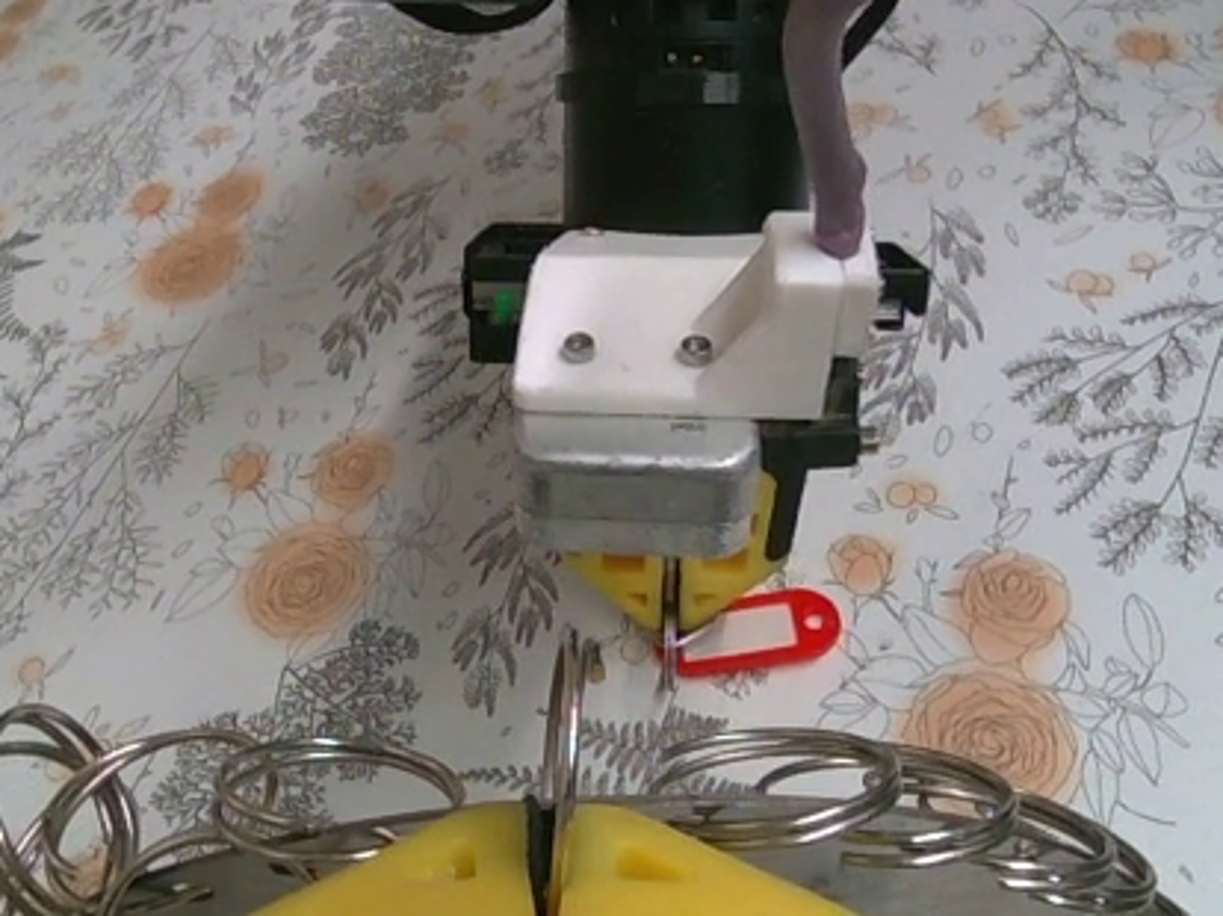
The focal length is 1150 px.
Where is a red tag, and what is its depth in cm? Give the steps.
Position in the image: (781, 627)
Endpoints: (688, 644), (839, 618)
Size in the image = √((839 - 688)² + (644 - 618)²) = 153 px
Actual size ≈ 4.0 cm
Distance = focal length × actual size / size in the image = 1150 × 4.0 / 153 = 30.1 cm
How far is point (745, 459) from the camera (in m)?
0.184
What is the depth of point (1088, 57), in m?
0.426
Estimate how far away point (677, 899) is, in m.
0.074
